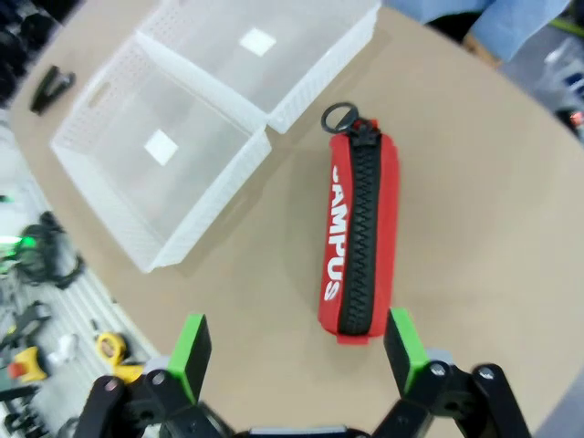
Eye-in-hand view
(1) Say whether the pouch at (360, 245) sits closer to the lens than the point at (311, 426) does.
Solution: Yes.
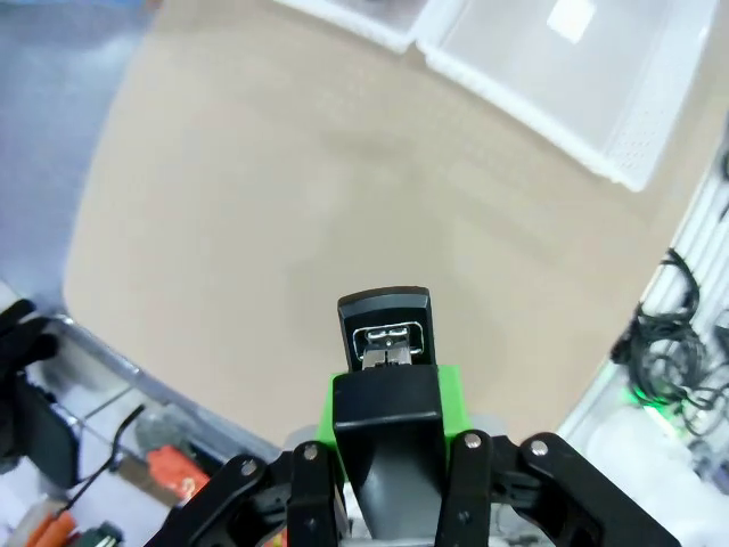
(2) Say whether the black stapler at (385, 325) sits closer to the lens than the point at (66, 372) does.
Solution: Yes.
